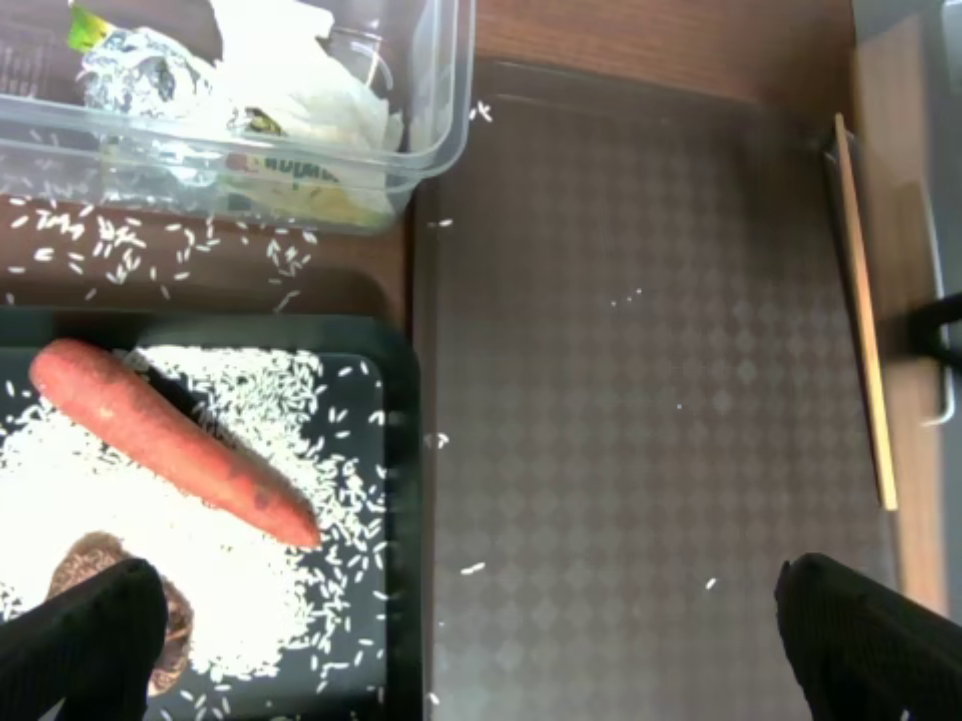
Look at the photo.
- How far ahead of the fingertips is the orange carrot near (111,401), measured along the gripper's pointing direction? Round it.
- 0.15 meters forward.
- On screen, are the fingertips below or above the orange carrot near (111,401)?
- The fingertips appear below the orange carrot near (111,401) in the camera image.
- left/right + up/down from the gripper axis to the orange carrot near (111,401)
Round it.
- Move 0.14 meters to the left and 0.05 meters down.
